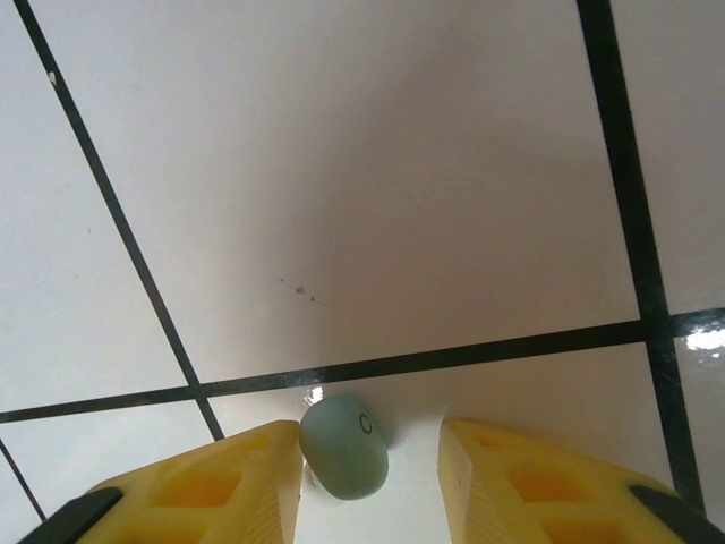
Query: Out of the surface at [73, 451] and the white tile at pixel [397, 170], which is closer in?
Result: white tile at pixel [397, 170]
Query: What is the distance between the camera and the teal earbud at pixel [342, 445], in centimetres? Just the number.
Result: 8.5
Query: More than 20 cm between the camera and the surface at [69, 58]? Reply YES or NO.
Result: NO.
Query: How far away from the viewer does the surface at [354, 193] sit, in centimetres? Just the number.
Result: 8.0
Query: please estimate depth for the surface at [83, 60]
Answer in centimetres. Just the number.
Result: 9.1
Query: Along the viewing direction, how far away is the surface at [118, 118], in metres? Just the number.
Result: 0.093
